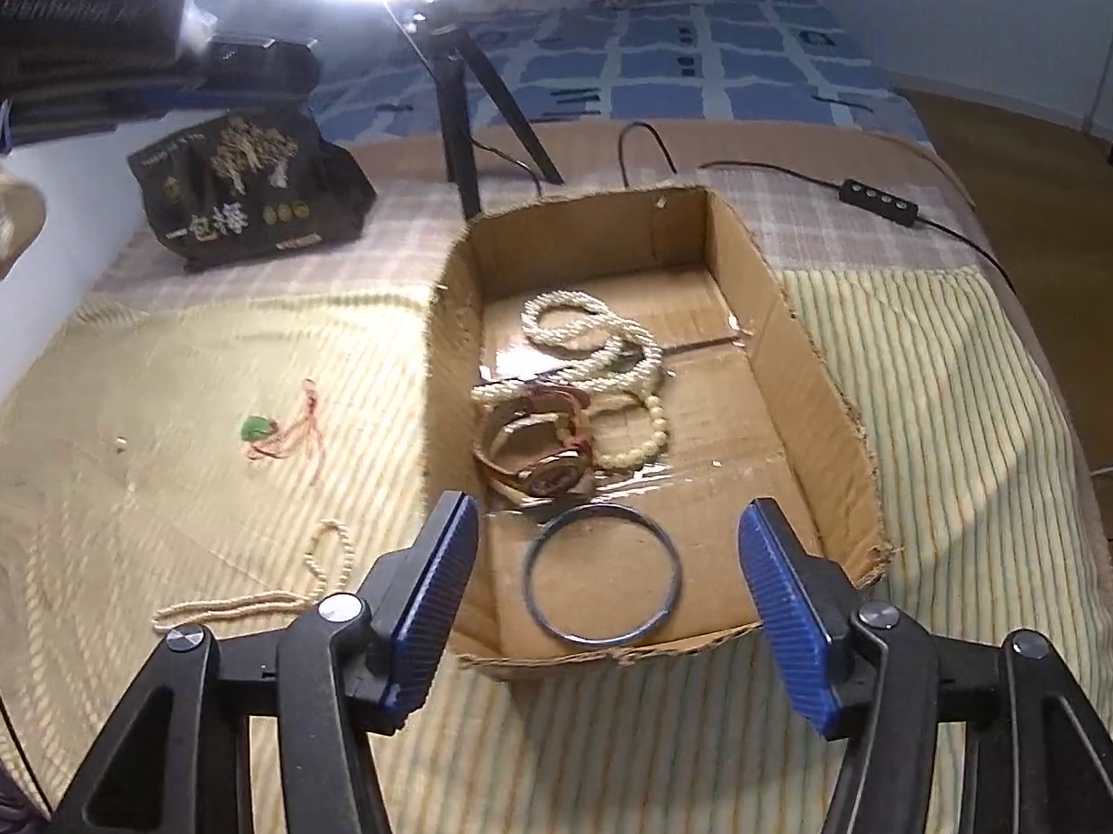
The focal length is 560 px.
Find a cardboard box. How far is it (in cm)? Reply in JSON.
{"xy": [760, 420], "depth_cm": 29.0}
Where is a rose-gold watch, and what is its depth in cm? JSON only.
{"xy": [564, 468], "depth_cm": 26.0}
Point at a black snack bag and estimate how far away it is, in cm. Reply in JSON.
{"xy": [249, 184], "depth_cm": 40.8}
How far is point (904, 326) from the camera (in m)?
0.321
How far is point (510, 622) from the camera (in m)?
0.228
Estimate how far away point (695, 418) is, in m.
0.296
